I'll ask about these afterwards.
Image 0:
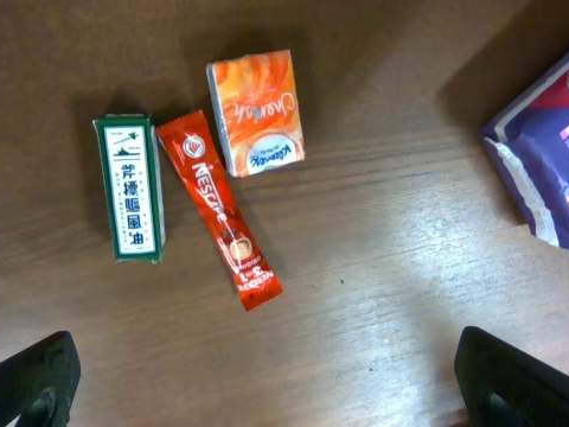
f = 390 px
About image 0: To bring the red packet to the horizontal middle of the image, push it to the right.
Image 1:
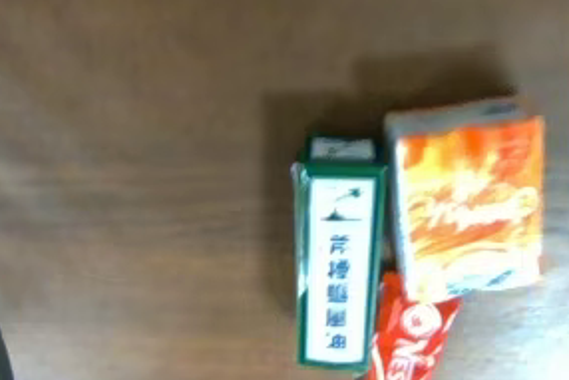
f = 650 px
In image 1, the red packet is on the right.
